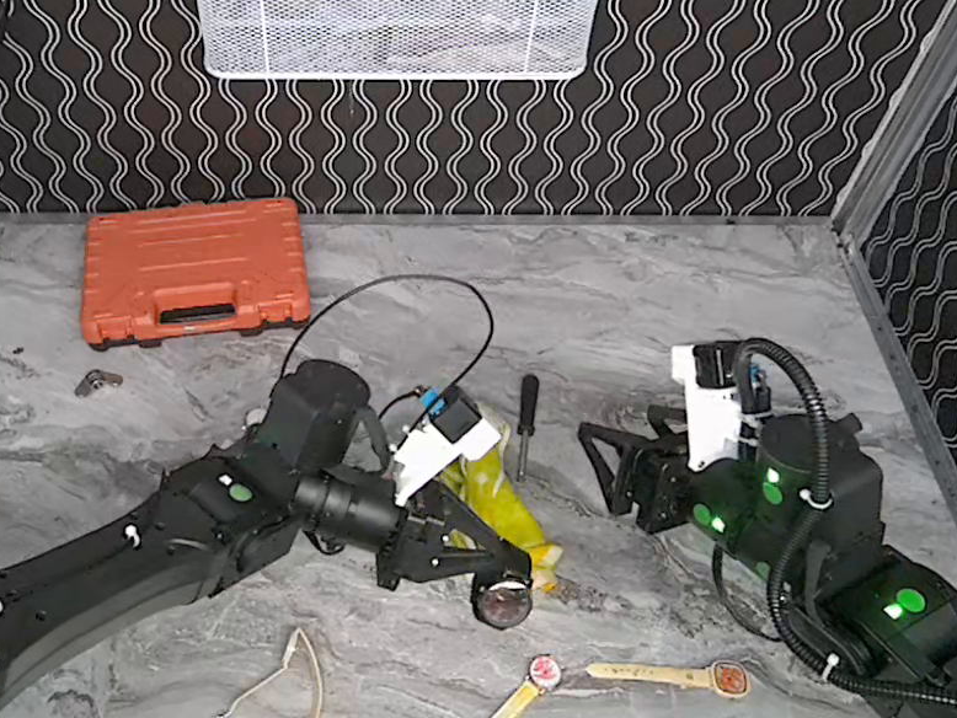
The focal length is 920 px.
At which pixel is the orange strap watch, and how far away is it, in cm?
(736, 682), 84.5 cm
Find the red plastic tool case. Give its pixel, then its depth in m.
(236, 268), 1.127 m
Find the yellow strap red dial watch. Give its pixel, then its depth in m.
(544, 673), 0.857 m
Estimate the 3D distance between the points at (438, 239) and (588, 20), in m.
0.383
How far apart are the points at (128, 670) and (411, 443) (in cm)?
39.7
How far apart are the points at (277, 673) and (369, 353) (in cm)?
38.9
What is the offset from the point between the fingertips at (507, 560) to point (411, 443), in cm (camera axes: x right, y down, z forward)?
-7.7, -9.6, -3.4
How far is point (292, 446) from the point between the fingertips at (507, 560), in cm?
20.7
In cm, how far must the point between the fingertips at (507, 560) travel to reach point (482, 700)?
21.0
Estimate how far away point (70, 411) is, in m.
1.046
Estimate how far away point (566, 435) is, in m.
1.028
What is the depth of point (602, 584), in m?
0.921
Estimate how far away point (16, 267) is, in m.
1.185
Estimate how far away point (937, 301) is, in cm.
108.5
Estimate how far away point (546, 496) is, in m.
0.979
